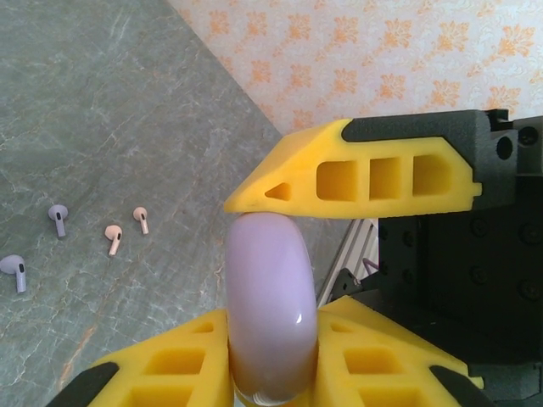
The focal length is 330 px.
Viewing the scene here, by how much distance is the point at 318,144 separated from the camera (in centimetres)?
8.3

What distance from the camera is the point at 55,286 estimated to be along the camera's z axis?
298 mm

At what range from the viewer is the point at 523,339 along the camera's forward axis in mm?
95

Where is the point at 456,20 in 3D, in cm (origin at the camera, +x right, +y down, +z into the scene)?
(32.0, -31.2, 56.1)

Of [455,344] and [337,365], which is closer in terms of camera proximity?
[337,365]

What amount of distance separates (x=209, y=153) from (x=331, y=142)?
1.540 ft

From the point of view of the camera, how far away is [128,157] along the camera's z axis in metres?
0.424

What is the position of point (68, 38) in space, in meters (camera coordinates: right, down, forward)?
(-0.278, -0.231, 0.461)

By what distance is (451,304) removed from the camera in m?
0.119

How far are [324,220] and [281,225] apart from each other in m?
0.590

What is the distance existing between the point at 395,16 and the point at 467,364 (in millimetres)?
656

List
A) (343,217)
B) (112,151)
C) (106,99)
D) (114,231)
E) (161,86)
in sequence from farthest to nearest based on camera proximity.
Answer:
(161,86) → (106,99) → (112,151) → (114,231) → (343,217)

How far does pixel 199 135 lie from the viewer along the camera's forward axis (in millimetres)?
540

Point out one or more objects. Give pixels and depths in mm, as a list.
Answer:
- case [269,288]: 67 mm
- bud [13,271]: 277 mm

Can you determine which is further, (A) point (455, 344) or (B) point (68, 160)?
(B) point (68, 160)

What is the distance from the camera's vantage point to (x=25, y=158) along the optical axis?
0.338 m

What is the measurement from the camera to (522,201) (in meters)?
0.093

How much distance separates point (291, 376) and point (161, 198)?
38.6cm
